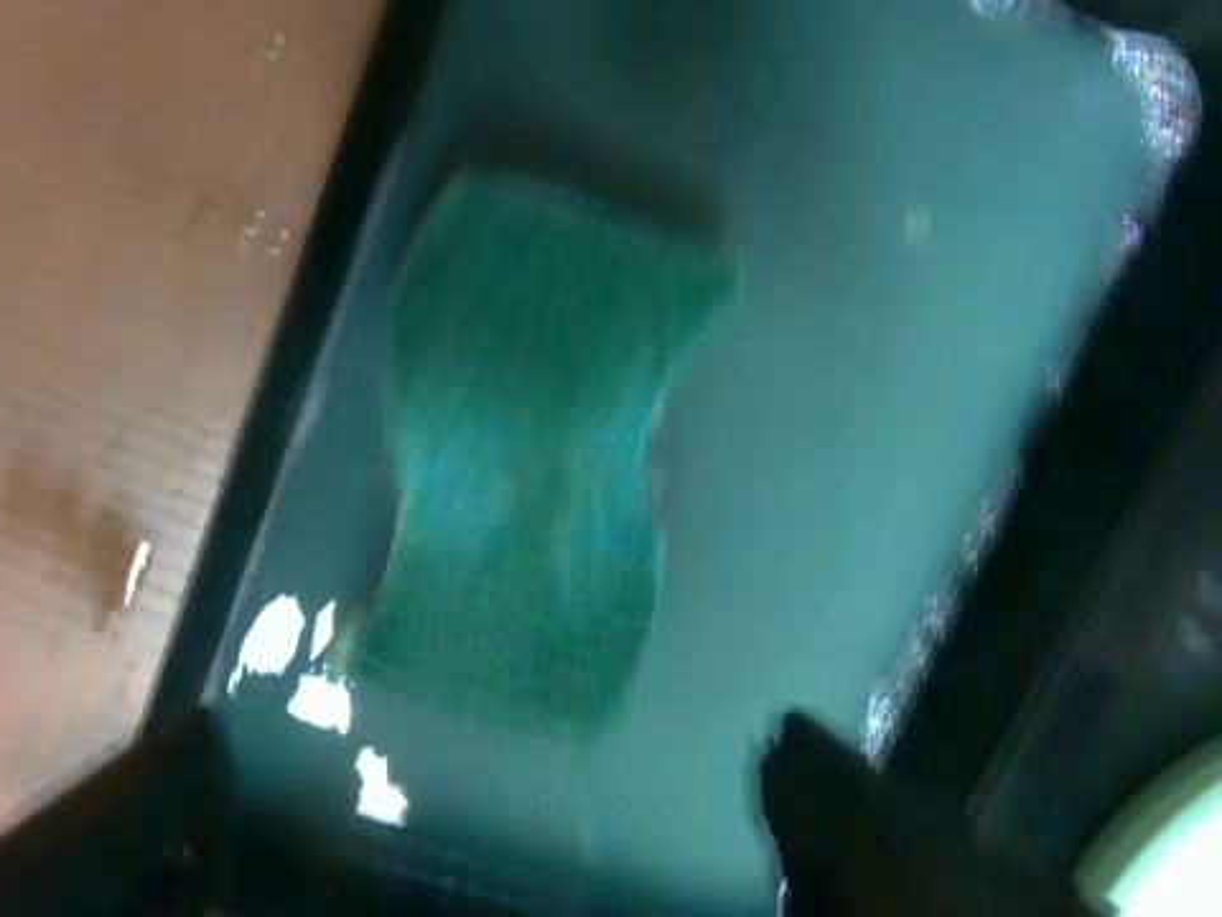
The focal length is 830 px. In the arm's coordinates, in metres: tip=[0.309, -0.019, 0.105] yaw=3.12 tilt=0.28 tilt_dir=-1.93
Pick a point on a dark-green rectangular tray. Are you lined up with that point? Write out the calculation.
Dark-green rectangular tray: pixel (897, 306)
Spot straight below the gripper: (450, 531)
Offset right in the picture ~ 0.109 m
Offset up in the picture ~ 0.051 m
Picture right, in the arm's axes = (cos(yaw), sin(yaw)) = (cos(3.12), sin(3.12)) = (-1.000, 0.022)
Picture up, in the arm's axes = (-sin(yaw), cos(yaw)) = (-0.022, -1.000)
Move = offset right * picture right + offset up * picture up = 0.109 * (-1.000, 0.022) + 0.051 * (-0.022, -1.000) = (-0.110, -0.049) m
Goal = tip + move = (0.309, -0.019) + (-0.110, -0.049) = (0.199, -0.068) m
Distance to move = sqrt((-0.110)**2 + (-0.049)**2) = 0.120 m
Lined up (within 0.02 m)? 0.120 >= 0.02, so no
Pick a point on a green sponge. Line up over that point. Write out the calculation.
Green sponge: pixel (528, 459)
Spot straight below the gripper: (450, 531)
Offset right in the picture ~ 0.018 m
Offset up in the picture ~ 0.017 m
Picture right, in the arm's axes = (cos(yaw), sin(yaw)) = (cos(3.12), sin(3.12)) = (-1.000, 0.022)
Picture up, in the arm's axes = (-sin(yaw), cos(yaw)) = (-0.022, -1.000)
Move = offset right * picture right + offset up * picture up = 0.018 * (-1.000, 0.022) + 0.017 * (-0.022, -1.000) = (-0.018, -0.017) m
Goal = tip + move = (0.309, -0.019) + (-0.018, -0.017) = (0.291, -0.036) m
Distance to move = sqrt((-0.018)**2 + (-0.017)**2) = 0.025 m
Lined up before the move (within 0.02 m)? 0.025 >= 0.02, so no
